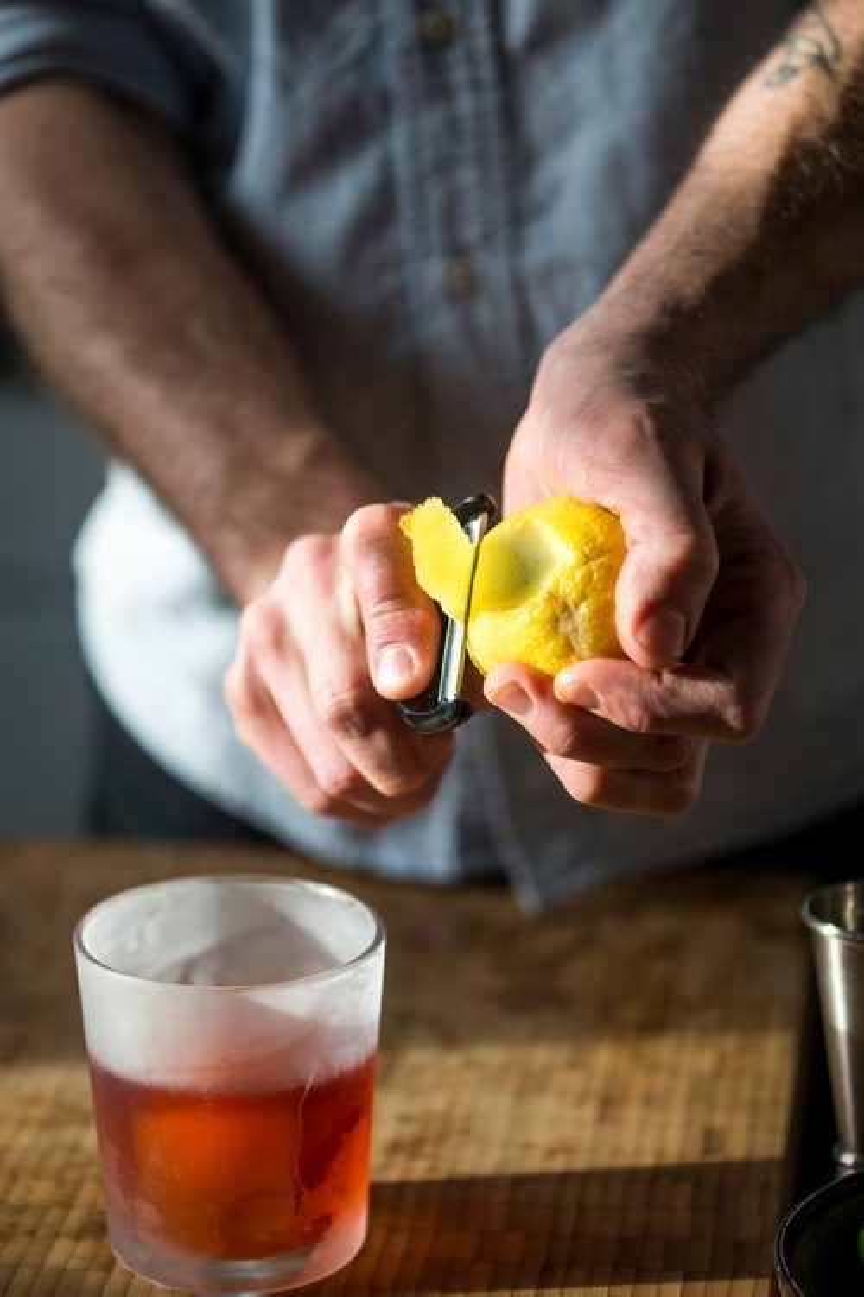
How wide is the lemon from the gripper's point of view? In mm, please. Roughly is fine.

approximately 59 millimeters

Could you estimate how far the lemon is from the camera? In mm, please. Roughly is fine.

approximately 821 millimeters

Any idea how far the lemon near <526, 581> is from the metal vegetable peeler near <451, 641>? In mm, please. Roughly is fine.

approximately 37 millimeters

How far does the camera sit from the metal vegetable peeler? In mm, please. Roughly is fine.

approximately 842 millimeters

